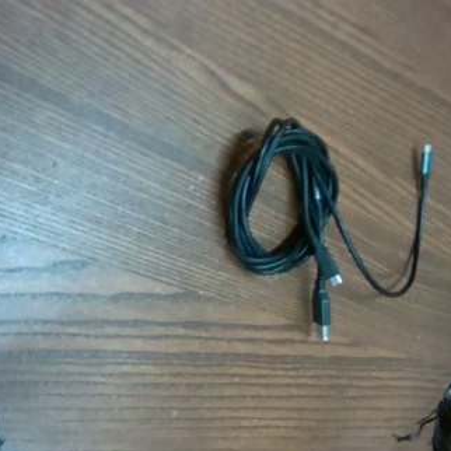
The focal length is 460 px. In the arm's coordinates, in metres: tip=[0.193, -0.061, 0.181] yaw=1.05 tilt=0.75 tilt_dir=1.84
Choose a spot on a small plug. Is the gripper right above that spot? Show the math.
Small plug: pixel (320, 294)
Spot straight below the gripper: (28, 323)
Gap right in the image ≈ 0.207 m
Gap up in the image ≈ 0.014 m
Image right, in the arm's axes = (cos(yaw), sin(yaw)) = (cos(1.05), sin(1.05)) = (0.498, 0.867)
Image up, in the arm's axes = (-sin(yaw), cos(yaw)) = (-0.867, 0.498)
Move = gap right × image right + gap up × image up = 0.207 × (0.498, 0.867) + 0.014 × (-0.867, 0.498) = (0.091, 0.186) m
Target = tip + move = (0.193, -0.061) + (0.091, 0.186) = (0.284, 0.125) m
Distance to move = √(0.091² + 0.186²) = 0.207 m
Lined up (within 0.02 m)? 0.207 ≥ 0.02, so no
